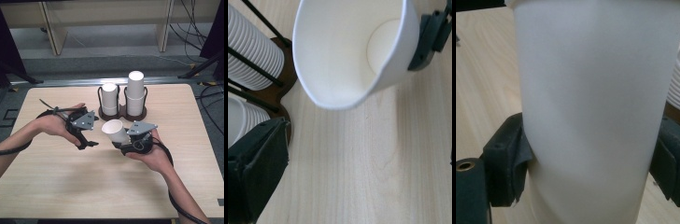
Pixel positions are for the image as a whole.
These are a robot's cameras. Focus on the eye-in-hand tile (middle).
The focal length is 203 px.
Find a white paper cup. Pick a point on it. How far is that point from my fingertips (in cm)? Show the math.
Where the fingertips would meet: pixel (371, 125), depth: about 11.4 cm
White paper cup: pixel (352, 51), depth: about 16.0 cm
Forward = object depth - fingertip depth = 16.0 - 11.4 = 4.6 cm
Right of the fingertips: about -1.1 cm
Down from the fingertips: about -5.5 cm
Distance = sqrt(forward^2 + right^2 + down^2) = sqrt(4.6^2 + (-1.1)^2 + (-5.5)^2) = 7.3 cm
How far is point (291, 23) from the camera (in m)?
0.322
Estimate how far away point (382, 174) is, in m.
0.208
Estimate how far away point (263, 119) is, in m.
0.246
